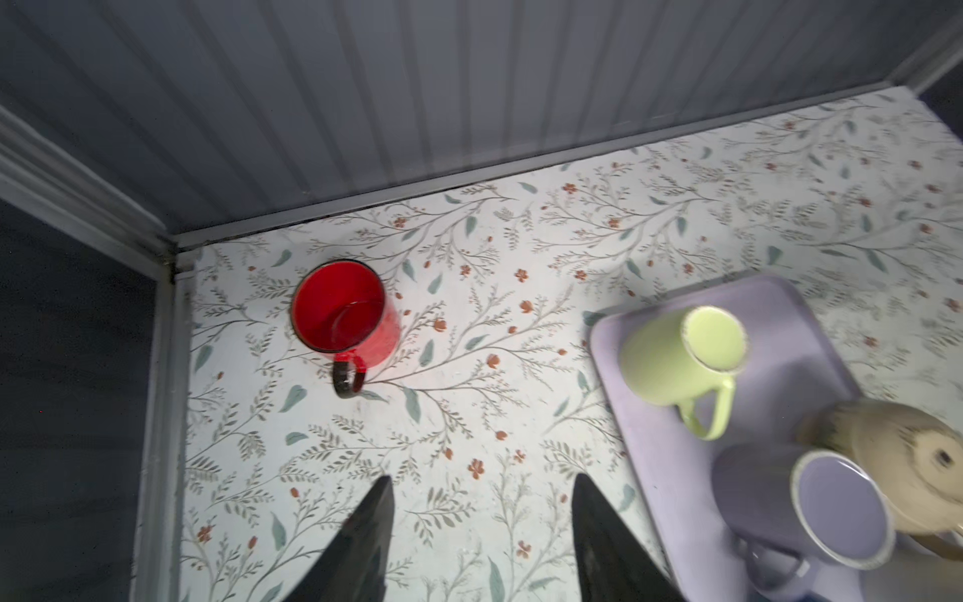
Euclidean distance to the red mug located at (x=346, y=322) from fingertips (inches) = 13.3
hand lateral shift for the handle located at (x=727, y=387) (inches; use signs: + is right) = 8.2
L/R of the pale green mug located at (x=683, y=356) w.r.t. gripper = right
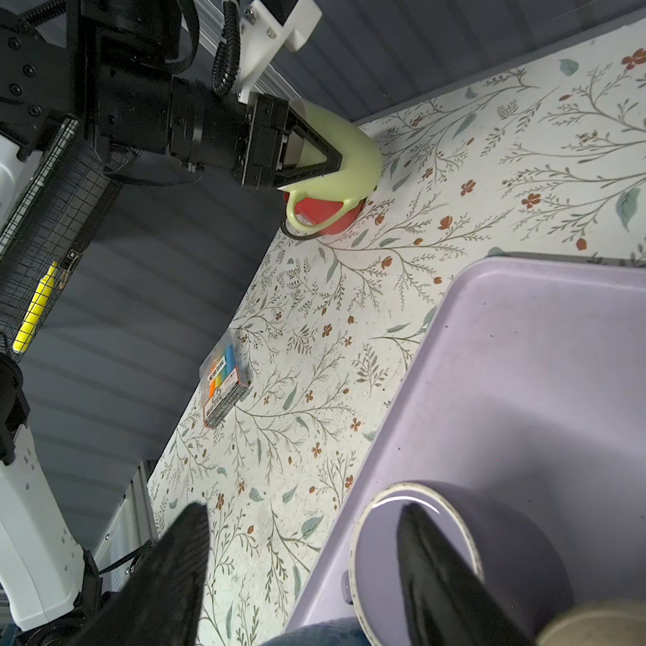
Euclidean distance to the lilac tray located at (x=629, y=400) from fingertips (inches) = 8.5
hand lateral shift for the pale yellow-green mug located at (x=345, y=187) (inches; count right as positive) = 1.9
